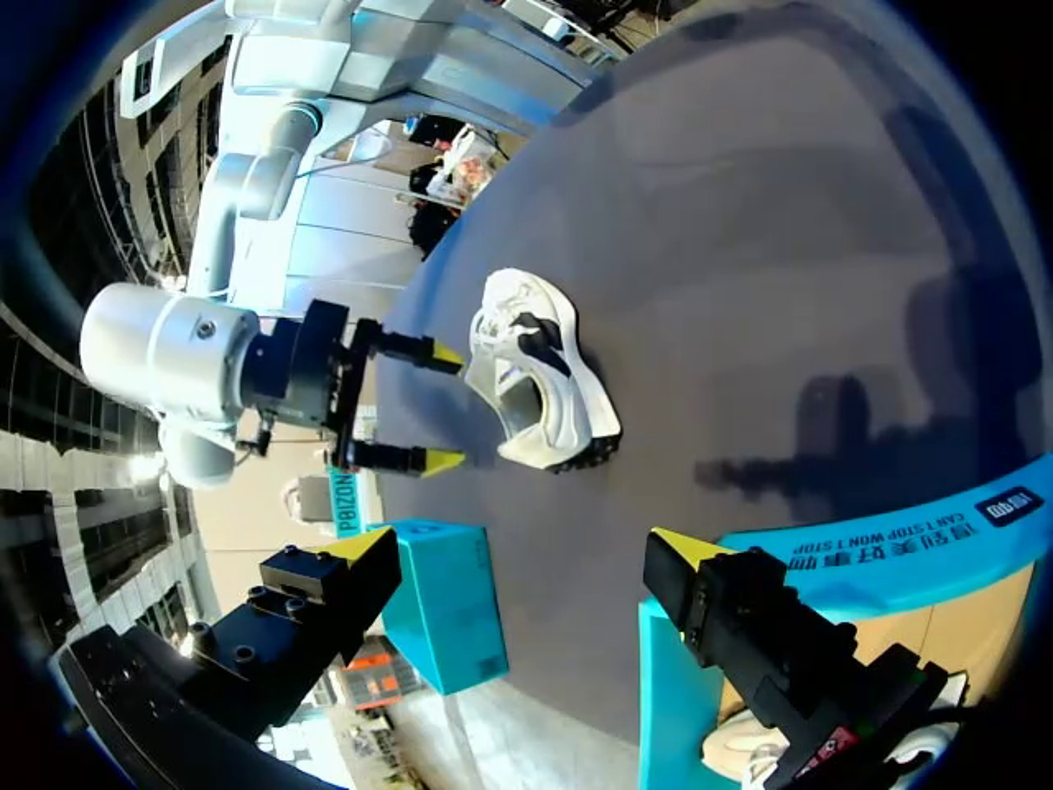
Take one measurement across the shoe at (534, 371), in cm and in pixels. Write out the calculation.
Real span ≈ 12.1 cm
Edge pixels: (479, 394), (579, 354)
Apparent span = √((579 - 479)² + (394 - 354)²) = 108 px
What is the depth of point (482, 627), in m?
0.513
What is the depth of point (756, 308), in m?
0.243
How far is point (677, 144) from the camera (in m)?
0.283
